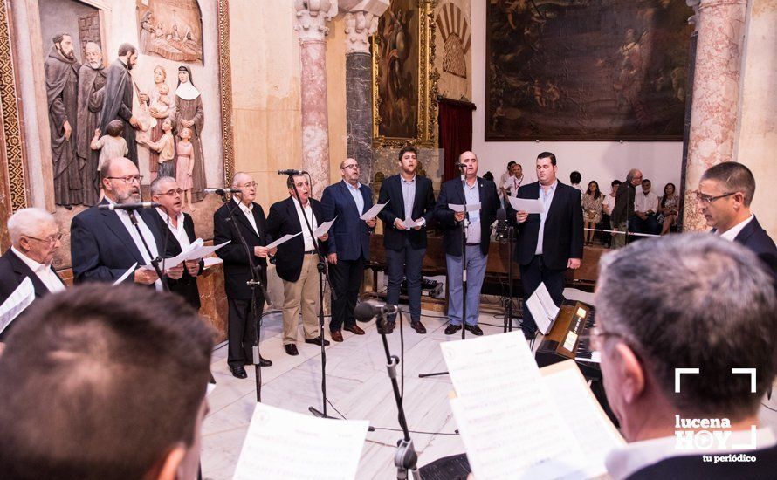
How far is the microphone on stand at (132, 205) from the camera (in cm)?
271.3
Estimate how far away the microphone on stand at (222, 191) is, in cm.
351.4
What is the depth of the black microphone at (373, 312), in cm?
206.2
